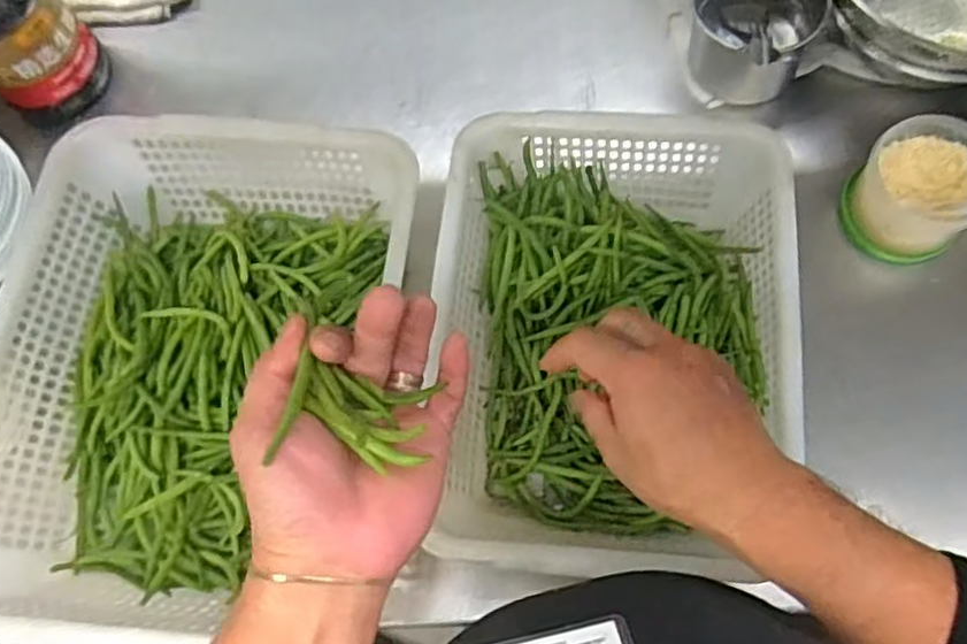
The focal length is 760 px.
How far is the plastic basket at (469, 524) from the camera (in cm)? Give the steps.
Endpoints: (605, 113), (605, 575)
Physical size ≈ 35.4 cm
Apparent size = 575 − 113 = 462 px
Depth = focal length × physical size ÷ apparent size = 760 × 35.4 ÷ 462 = 58.2 cm
